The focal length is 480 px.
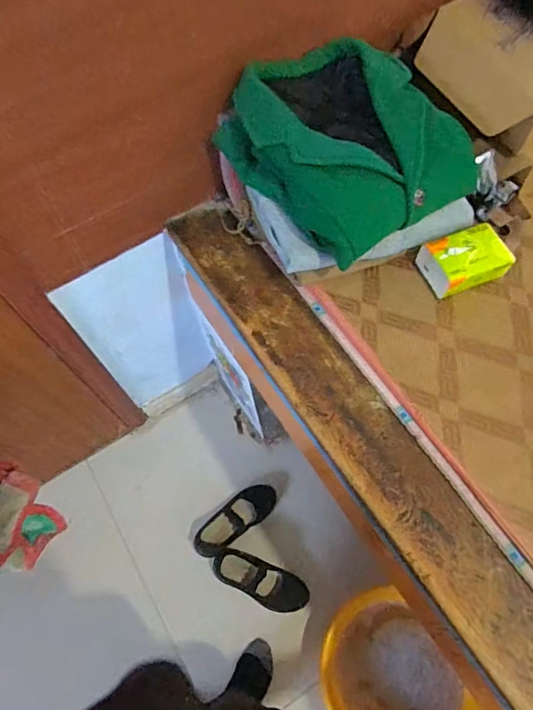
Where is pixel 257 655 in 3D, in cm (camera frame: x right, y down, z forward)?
(-2.1, 69.4, 109.1)

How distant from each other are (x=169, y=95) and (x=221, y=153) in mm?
117

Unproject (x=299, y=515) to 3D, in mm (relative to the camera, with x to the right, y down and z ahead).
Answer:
(88, 427, 1267)

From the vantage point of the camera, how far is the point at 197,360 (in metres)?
1.30

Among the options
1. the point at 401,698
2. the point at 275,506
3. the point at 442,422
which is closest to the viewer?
the point at 442,422

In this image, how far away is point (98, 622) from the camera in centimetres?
114.0

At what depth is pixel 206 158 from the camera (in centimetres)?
85.2

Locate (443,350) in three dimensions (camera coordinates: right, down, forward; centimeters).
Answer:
(27.3, -0.6, 73.9)

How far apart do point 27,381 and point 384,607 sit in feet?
3.06

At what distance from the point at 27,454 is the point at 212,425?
1.585 feet

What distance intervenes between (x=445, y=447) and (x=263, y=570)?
0.67 meters

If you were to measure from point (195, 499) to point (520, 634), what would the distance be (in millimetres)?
895

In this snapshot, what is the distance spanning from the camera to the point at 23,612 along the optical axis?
3.653 ft

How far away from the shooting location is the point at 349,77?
2.506 ft

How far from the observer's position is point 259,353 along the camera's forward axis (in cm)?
74.2

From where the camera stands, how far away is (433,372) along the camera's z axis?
0.72 meters

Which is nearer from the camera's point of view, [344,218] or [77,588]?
[344,218]

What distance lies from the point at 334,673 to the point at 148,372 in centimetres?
81.3

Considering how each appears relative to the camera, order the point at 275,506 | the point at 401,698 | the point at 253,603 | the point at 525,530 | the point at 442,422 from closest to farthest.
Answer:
the point at 525,530 → the point at 442,422 → the point at 401,698 → the point at 253,603 → the point at 275,506

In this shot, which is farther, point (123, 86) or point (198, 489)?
point (198, 489)

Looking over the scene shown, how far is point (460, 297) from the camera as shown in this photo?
30.69 inches

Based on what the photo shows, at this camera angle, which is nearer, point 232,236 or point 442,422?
point 442,422

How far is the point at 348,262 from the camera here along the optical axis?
2.377 feet
